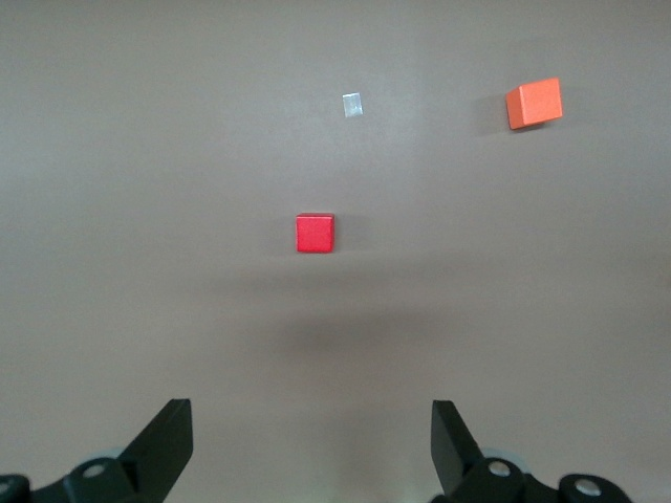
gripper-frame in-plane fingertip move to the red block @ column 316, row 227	left: 0.021 m and up: 0.066 m
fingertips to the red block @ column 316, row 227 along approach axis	0.387 m
